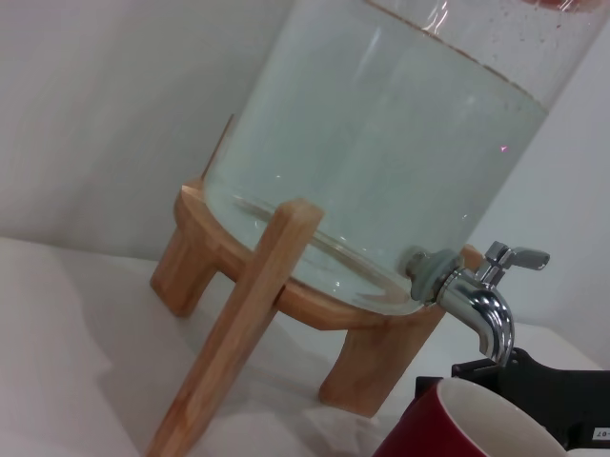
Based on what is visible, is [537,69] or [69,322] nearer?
[537,69]

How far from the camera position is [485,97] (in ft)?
0.849

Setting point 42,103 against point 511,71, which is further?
point 42,103

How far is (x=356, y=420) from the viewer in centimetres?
39.2

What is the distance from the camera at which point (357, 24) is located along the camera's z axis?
0.853ft

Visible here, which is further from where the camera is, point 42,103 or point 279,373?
point 279,373

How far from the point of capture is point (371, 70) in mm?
263

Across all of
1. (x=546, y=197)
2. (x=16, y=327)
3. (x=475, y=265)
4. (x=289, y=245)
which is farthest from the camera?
(x=546, y=197)

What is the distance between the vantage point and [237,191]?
0.316m

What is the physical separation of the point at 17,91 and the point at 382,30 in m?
0.215

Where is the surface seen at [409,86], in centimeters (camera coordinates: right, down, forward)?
(4.9, -6.5, 26.0)

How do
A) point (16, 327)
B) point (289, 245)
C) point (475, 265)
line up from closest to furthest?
1. point (289, 245)
2. point (16, 327)
3. point (475, 265)

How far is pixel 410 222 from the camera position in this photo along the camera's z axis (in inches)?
11.41

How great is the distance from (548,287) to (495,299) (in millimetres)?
582

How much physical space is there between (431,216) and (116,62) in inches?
8.35

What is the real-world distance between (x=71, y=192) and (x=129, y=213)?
1.76 inches

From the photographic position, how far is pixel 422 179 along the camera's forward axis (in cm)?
27.9

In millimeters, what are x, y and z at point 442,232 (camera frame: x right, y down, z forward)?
(73, 1, 294)

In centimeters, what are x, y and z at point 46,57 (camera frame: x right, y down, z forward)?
(-14.5, -10.0, 33.6)

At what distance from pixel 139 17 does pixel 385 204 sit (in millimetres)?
189

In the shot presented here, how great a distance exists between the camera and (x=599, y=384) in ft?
0.999

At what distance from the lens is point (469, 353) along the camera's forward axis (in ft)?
2.001

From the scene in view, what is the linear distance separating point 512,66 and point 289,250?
127 mm
